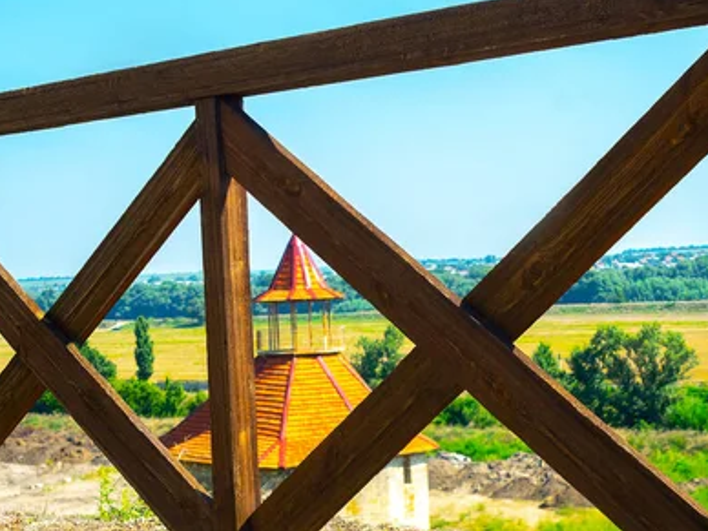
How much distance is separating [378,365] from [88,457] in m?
13.4

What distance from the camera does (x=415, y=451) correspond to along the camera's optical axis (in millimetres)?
26138

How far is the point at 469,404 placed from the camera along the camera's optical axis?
55.5m

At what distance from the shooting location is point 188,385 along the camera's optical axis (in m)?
74.7

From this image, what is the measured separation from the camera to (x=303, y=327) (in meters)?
27.4

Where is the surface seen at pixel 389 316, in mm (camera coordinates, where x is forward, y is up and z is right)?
(3289, -135, 94)

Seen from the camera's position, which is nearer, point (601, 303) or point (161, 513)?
point (161, 513)

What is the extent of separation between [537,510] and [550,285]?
46164 millimetres

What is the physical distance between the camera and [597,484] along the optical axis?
9.74 ft

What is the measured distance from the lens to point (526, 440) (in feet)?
9.99

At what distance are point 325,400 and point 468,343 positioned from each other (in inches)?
886

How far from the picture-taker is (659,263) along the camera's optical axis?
53.4 meters

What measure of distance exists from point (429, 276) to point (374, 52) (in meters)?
0.62

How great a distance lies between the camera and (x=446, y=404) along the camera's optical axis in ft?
10.5

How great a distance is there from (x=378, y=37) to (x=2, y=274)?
5.84 ft

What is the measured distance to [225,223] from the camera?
3631 millimetres

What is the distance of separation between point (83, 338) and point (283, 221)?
97cm

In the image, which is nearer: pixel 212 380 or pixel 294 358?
pixel 212 380

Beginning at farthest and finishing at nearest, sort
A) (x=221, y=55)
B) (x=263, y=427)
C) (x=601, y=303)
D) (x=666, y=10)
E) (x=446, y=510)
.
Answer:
(x=601, y=303), (x=446, y=510), (x=263, y=427), (x=221, y=55), (x=666, y=10)

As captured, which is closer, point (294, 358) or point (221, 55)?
point (221, 55)

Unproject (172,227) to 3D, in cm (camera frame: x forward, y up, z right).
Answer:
(386, 12, -56)

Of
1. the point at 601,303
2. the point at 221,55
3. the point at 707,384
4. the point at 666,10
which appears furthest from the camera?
the point at 601,303

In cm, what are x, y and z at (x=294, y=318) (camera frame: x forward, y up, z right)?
(2648, -112, -126)
